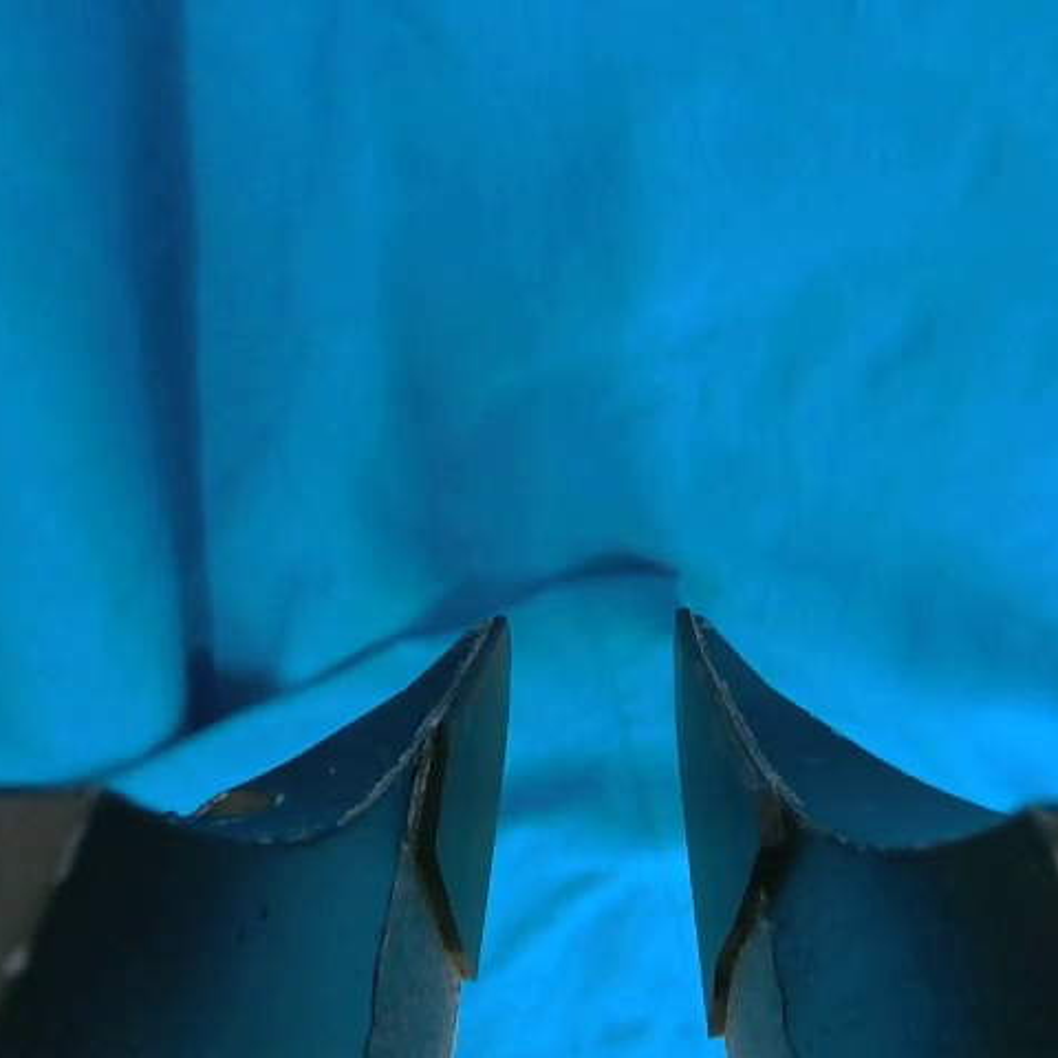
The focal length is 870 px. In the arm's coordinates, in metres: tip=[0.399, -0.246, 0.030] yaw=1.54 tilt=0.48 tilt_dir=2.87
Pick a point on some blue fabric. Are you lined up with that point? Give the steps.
Blue fabric: at (322, 331)
Where the gripper would land: (579, 607)
Offset right in the picture ≈ -0.039 m
Offset up in the picture ≈ 0.053 m
Picture right, in the arm's axes = (cos(yaw), sin(yaw)) = (cos(1.54), sin(1.54)) = (0.031, 1.000)
Picture up, in the arm's axes = (-sin(yaw), cos(yaw)) = (-1.000, 0.031)
Move = offset right × picture right + offset up × picture up = -0.039 × (0.031, 1.000) + 0.053 × (-1.000, 0.031) = (-0.054, -0.037) m
Goal = tip + move = (0.399, -0.246) + (-0.054, -0.037) = (0.345, -0.283) m
Length of the move = √((-0.054)² + (-0.037)²) = 0.065 m
Lined up (within 0.02 m)? 0.065 ≥ 0.02, so no
